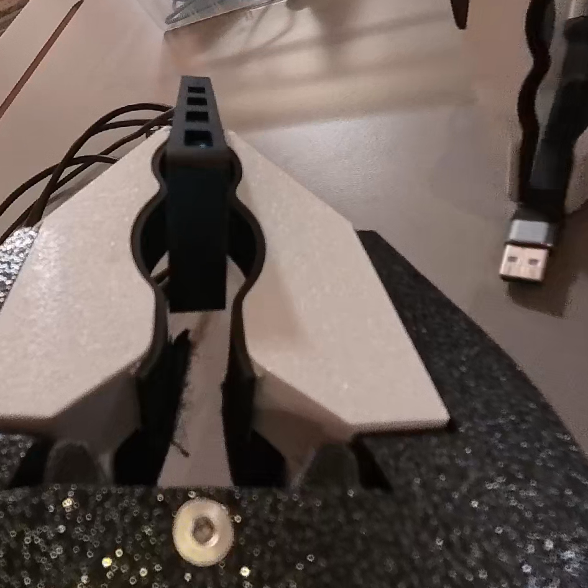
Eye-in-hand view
does the spot at pixel (38, 163) sit closer to the lens than the spot at pixel (372, 18) does
Write 1 for yes and 0 for no.
0
Q: distance between the spot at pixel (384, 136) and the spot at pixel (528, 96)?
about 72 millimetres
Please tell me whether the spot at pixel (384, 136) or the spot at pixel (544, 361) is farther from the camera.
the spot at pixel (384, 136)
Nearer to camera: the spot at pixel (382, 107), or the spot at pixel (528, 96)?
the spot at pixel (528, 96)
